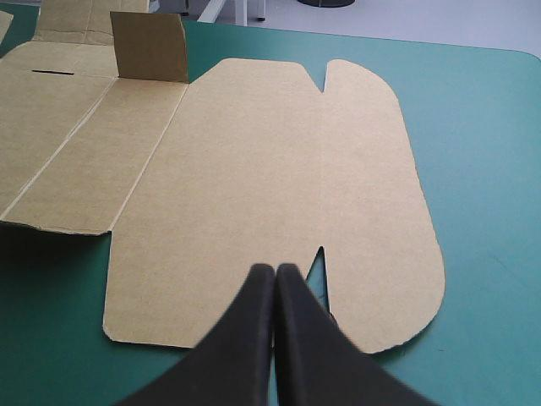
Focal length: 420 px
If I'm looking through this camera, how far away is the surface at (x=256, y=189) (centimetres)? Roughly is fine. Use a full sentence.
The estimated depth of the surface at (x=256, y=189) from the camera is 40 cm.
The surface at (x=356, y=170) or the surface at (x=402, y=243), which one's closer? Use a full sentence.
Between the surface at (x=402, y=243) and the surface at (x=356, y=170), the lens is nearest to the surface at (x=402, y=243).
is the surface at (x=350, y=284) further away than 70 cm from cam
No
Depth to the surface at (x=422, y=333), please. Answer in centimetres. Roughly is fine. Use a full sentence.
From where the picture was taken, the surface at (x=422, y=333) is about 30 cm away.
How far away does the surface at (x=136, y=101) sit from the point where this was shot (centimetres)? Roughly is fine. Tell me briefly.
The depth at the surface at (x=136, y=101) is 51 cm.
